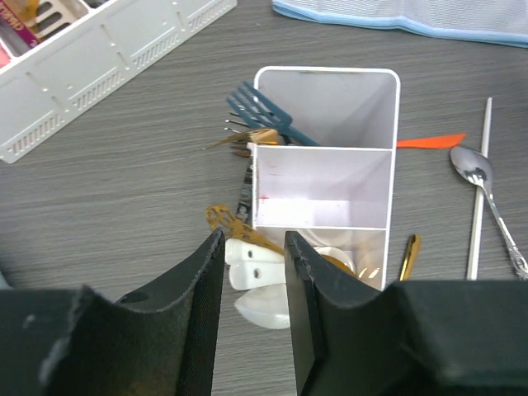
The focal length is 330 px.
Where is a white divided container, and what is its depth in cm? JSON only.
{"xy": [328, 193], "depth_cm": 30.5}
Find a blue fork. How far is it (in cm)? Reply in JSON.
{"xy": [262, 113], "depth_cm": 20.0}
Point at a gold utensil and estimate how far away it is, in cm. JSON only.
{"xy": [415, 239], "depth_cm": 30.9}
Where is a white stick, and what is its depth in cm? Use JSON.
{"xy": [484, 146], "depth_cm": 33.8}
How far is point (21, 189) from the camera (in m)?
0.334
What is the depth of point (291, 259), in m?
0.110
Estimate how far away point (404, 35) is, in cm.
38.9
